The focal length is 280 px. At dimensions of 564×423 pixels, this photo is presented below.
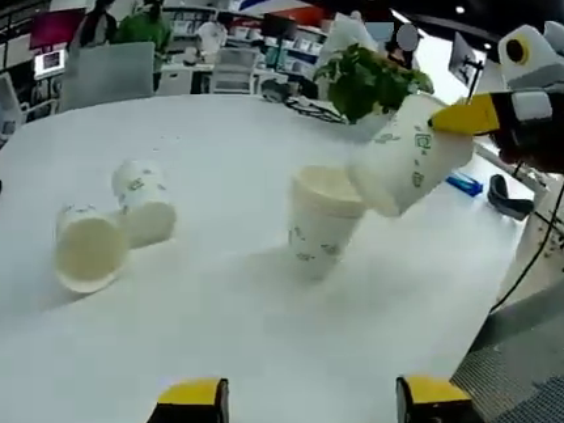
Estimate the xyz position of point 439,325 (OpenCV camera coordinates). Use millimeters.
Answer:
(172, 122, 249)

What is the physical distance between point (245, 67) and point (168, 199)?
2.969 m

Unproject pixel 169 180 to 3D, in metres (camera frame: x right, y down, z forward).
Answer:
(-0.178, -0.053, 0.411)

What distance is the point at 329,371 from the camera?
0.194 m

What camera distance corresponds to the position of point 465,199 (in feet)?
2.037

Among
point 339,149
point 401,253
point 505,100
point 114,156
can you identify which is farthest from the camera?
point 339,149

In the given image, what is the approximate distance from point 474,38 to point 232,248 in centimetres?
580.1

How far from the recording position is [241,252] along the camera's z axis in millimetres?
302

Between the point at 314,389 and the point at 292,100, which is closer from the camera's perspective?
the point at 314,389

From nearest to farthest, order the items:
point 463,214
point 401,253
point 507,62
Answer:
1. point 507,62
2. point 401,253
3. point 463,214

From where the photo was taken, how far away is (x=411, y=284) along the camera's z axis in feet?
0.986

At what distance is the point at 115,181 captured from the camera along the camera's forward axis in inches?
11.41

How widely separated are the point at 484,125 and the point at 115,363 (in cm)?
32.6

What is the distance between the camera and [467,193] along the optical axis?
664 millimetres

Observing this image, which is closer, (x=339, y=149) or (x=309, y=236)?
(x=309, y=236)

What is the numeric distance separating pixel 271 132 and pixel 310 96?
0.920 meters

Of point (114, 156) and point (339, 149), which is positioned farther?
point (339, 149)

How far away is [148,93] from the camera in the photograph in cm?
127.9

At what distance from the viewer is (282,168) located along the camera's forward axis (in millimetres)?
514

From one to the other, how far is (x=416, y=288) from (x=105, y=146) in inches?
24.90

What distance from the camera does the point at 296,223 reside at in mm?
257

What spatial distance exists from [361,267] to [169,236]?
227 millimetres

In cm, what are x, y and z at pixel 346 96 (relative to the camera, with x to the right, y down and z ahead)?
(18.5, -35.8, 78.1)
